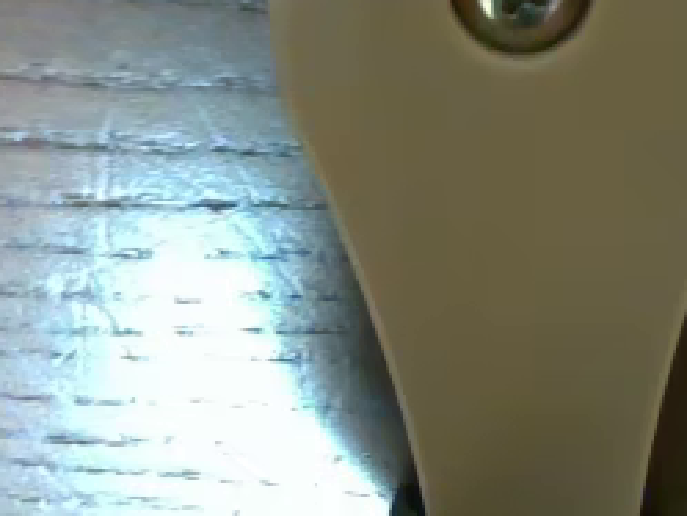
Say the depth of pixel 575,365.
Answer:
approx. 68 millimeters
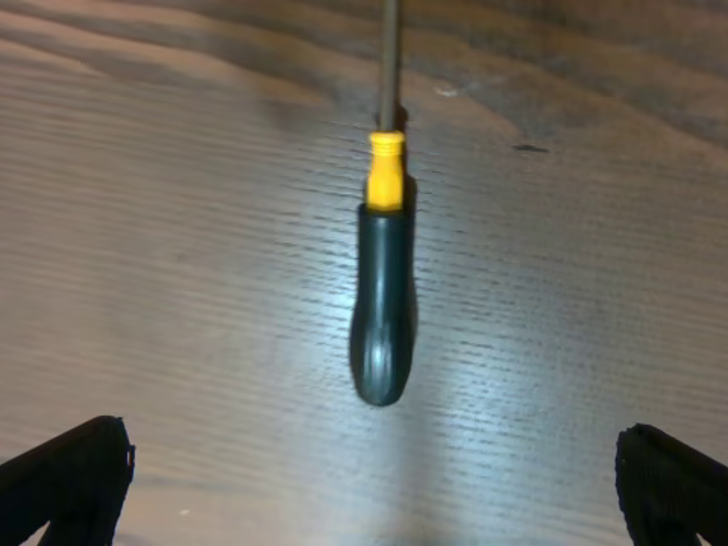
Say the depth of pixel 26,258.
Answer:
approx. 197 millimeters
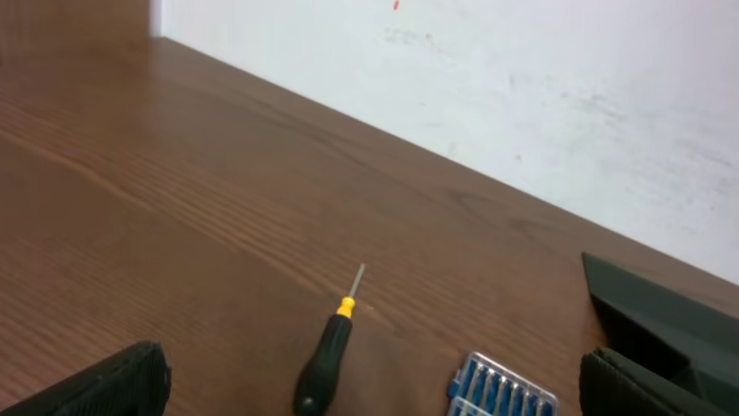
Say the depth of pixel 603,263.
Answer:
approx. 490 millimeters
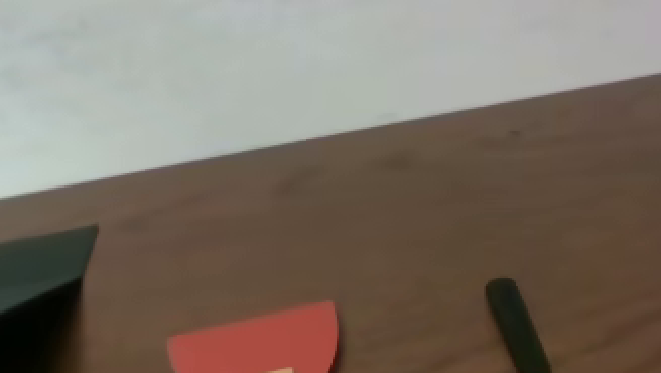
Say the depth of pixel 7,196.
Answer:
approx. 593 millimeters
